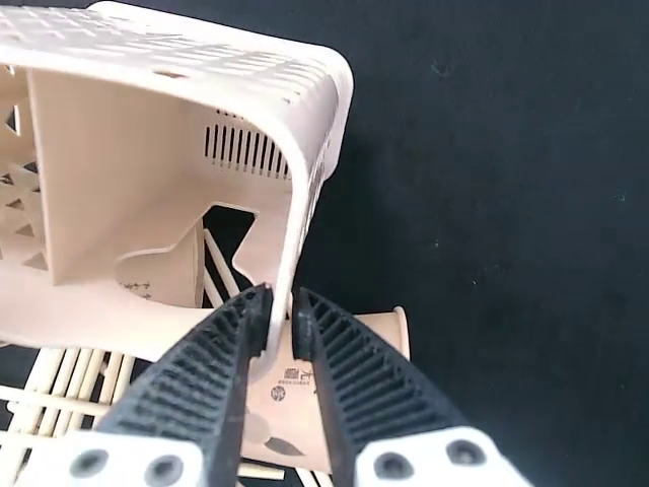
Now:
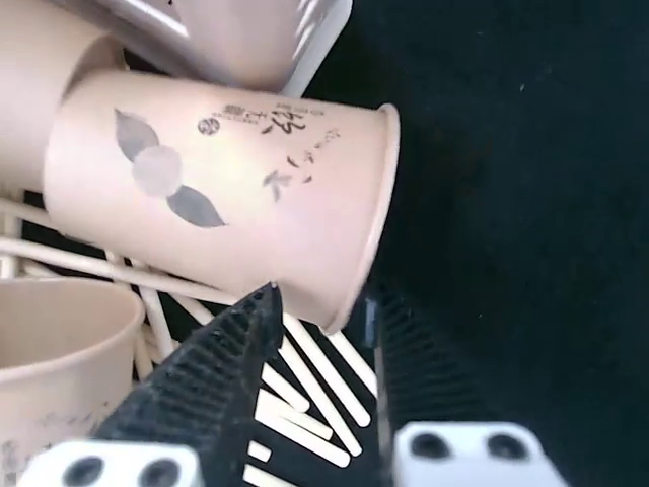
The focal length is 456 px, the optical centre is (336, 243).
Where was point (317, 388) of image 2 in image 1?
out of view
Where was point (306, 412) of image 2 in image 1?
out of view
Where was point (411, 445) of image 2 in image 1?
on the gripper
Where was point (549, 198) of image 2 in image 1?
[476, 347]
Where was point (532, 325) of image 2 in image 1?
hidden
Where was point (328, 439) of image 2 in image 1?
out of view
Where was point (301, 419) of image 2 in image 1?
out of view
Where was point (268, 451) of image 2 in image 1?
out of view
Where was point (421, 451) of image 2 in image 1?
on the gripper
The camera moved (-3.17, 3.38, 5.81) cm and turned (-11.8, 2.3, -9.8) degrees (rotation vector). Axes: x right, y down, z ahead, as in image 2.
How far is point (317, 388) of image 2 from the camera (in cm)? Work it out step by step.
Match in image 1: out of view, so can't triangulate
Depth by eye: about 18.4 cm
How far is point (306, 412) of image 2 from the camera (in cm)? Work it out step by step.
Match in image 1: out of view, so can't triangulate
Depth by eye: about 18.5 cm
